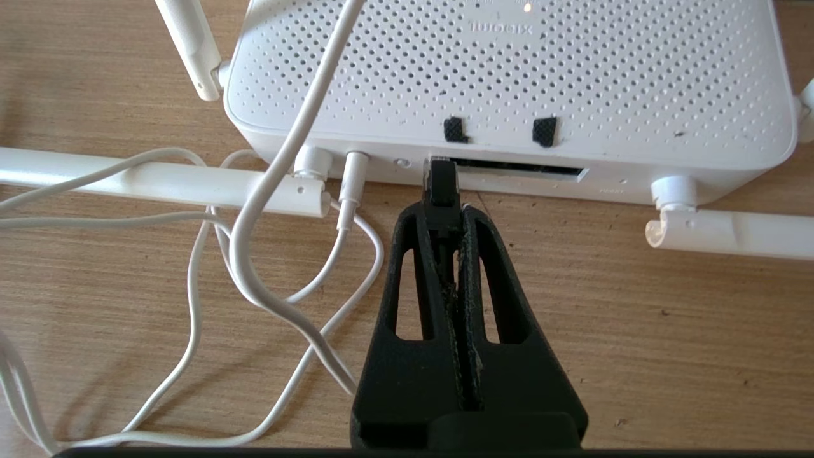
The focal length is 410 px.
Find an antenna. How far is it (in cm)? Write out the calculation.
Position in the image: (205, 59)
Edge pixels: (179, 53), (213, 37)
Apparent span = sqrt((213 - 179)^2 + (53 - 37)^2) = 38 px
Physical span: about 1.5 cm
Distance from the camera = focal length * physical span / apparent span = 410 * 1.5 / 38 = 16.2 cm
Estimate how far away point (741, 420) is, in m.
0.15
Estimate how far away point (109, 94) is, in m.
0.22
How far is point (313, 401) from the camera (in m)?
0.16
